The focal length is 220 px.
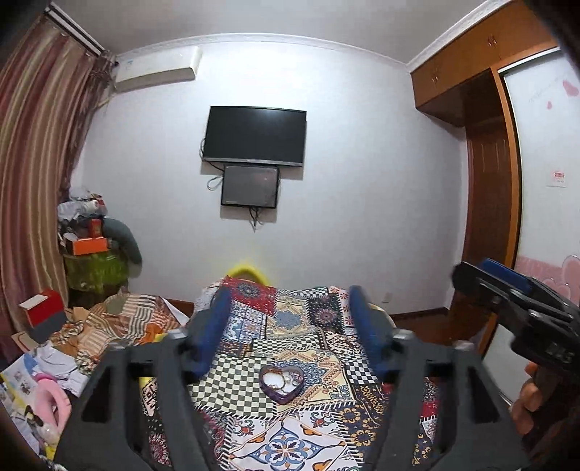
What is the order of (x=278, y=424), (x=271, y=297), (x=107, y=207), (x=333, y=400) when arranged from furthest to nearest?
1. (x=107, y=207)
2. (x=271, y=297)
3. (x=333, y=400)
4. (x=278, y=424)

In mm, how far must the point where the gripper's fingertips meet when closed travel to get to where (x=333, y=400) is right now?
382

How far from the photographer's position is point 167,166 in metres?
1.495

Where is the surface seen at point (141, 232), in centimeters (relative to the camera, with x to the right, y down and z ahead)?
(-121.3, -0.9, 152.4)

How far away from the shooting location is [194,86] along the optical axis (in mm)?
1431

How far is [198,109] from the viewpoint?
1.467 m

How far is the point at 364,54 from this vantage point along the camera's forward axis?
1.538 metres

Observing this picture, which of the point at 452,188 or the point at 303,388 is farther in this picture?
the point at 452,188

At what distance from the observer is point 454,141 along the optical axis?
5.725ft

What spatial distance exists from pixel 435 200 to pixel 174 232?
2294 mm

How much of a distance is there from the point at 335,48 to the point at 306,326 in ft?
7.249

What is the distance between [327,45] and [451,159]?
1.662 metres

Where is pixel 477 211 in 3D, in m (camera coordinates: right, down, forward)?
(1.832, -0.213, 1.607)

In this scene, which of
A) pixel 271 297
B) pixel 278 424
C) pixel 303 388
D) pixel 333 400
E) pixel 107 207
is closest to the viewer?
pixel 278 424

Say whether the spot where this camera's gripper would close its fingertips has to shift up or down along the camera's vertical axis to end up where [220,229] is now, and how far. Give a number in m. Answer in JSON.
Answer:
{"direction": "up", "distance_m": 0.064}

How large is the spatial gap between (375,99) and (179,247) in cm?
206.5

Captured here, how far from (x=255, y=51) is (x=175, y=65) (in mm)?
689

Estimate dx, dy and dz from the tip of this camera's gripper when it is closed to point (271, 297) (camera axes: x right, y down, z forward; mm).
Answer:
(-83, 247, 816)

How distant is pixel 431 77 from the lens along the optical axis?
51.52 inches

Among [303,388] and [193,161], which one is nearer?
[303,388]

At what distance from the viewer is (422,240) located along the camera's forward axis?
71.27 inches

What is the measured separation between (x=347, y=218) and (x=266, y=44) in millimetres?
1712

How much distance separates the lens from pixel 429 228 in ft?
5.915

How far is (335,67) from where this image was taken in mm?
1532

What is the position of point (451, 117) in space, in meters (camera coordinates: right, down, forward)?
(1.623, -1.169, 1.589)

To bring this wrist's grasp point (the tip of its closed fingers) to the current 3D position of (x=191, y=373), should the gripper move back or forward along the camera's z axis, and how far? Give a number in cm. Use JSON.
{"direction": "back", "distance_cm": 5.2}
